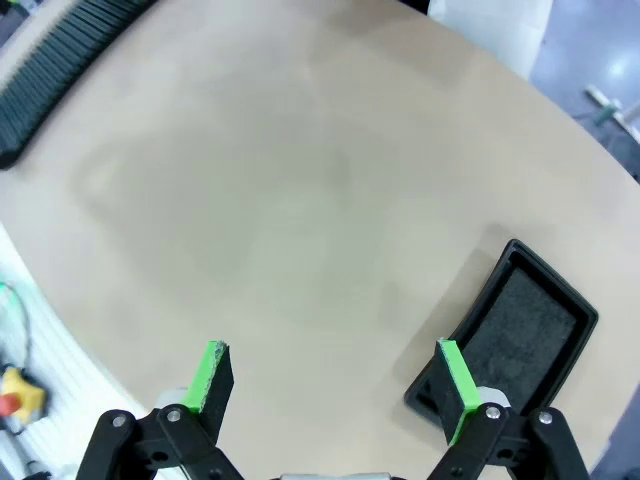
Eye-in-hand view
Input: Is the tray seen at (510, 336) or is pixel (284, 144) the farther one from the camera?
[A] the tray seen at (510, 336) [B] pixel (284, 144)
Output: B
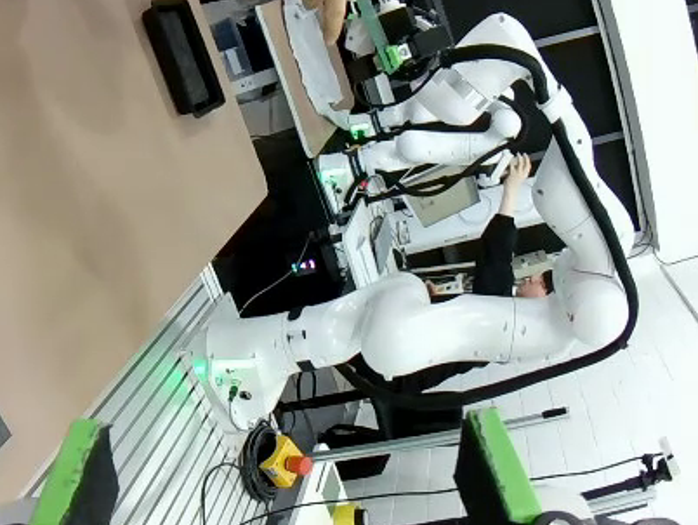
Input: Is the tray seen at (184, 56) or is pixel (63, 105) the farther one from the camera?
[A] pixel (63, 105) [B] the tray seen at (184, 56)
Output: B
